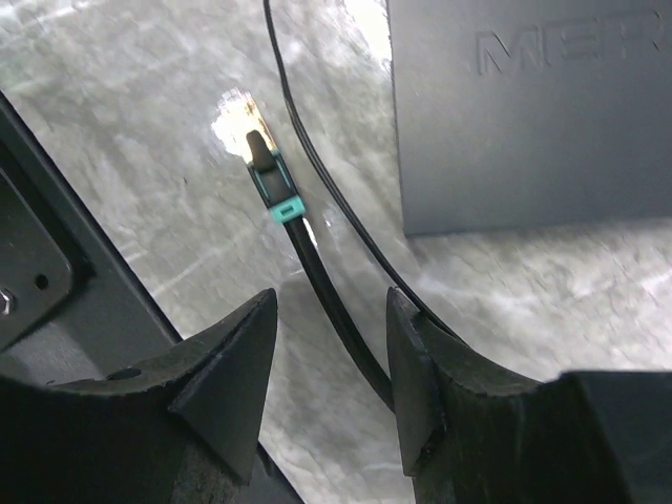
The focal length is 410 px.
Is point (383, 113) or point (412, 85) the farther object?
point (383, 113)

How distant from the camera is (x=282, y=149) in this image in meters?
0.152

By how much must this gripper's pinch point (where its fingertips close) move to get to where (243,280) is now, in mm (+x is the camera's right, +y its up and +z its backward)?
(-34, 6, -11)

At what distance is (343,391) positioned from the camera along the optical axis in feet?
0.519

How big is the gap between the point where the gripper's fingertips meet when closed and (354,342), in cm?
1.8

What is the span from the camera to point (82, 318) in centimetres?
17.1

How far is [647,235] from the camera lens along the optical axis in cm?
13.6

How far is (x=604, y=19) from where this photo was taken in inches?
4.30

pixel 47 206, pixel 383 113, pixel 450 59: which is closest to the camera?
pixel 450 59

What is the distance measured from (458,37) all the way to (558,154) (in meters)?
0.043

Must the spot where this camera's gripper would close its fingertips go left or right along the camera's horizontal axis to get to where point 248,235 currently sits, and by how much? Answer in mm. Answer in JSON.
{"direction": "left", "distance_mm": 31}

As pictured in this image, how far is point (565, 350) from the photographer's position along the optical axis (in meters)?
0.144

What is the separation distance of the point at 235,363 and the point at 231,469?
0.024 metres

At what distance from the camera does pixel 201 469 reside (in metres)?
0.075

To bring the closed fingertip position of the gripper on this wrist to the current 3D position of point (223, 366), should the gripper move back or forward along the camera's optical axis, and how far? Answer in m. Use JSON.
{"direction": "back", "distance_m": 0.062}

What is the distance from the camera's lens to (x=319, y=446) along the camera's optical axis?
16.2 centimetres

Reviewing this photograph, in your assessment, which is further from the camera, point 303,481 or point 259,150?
point 303,481

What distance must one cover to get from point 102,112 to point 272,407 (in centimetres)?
13.5

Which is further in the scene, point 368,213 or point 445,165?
point 368,213

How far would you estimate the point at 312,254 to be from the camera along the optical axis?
14.4 cm

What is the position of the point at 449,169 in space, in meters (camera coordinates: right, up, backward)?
(0.031, 0.023, -0.120)

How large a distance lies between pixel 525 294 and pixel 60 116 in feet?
0.631

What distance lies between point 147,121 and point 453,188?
11.9cm

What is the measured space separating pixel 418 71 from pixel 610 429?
0.109 m

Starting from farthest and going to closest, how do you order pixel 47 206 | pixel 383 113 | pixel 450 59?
pixel 47 206 > pixel 383 113 > pixel 450 59

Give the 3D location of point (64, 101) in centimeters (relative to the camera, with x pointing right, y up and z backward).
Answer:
(-11.2, 6.0, -16.4)

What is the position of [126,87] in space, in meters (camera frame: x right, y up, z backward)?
(-0.085, 0.063, -0.159)
